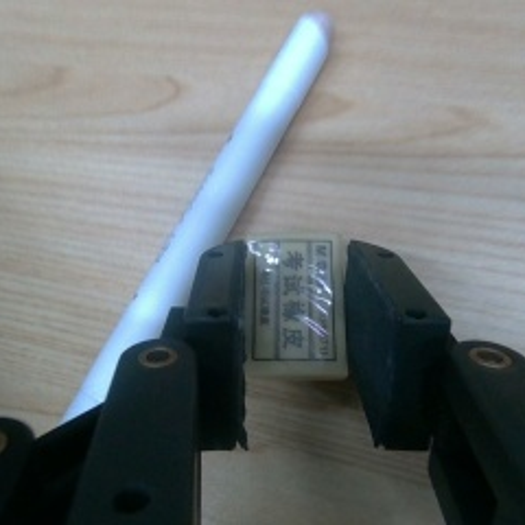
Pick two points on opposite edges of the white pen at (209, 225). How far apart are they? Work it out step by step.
Real size ≈ 1.1 cm
Endpoints: (186, 211), (225, 235)
Size in the image = √((225 - 186)² + (235 - 211)²) = 46 px
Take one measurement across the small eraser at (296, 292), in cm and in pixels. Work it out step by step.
Real size ≈ 2.7 cm
Endpoints: (296, 237), (296, 377)
Size in the image = 377 - 237 = 140 px
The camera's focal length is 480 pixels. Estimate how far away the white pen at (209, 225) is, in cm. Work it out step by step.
Depth = focal length × real size / size in the image = 480 × 1.1 / 46 = 11.5 cm
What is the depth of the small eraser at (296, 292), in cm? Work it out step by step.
Depth = focal length × real size / size in the image = 480 × 2.7 / 140 = 9.3 cm
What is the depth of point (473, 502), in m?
0.063
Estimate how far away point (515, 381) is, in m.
0.065
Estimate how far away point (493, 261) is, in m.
0.114
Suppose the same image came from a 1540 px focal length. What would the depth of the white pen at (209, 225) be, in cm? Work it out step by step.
Depth = focal length × real size / size in the image = 1540 × 1.1 / 46 = 36.8 cm
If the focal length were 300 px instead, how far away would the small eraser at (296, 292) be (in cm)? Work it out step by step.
Depth = focal length × real size / size in the image = 300 × 2.7 / 140 = 5.8 cm
